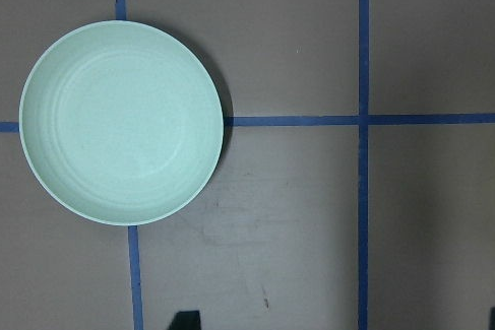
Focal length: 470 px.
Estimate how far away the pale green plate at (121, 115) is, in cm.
46.3
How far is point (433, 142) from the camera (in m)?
0.486
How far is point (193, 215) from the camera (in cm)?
49.6
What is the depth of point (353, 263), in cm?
50.0
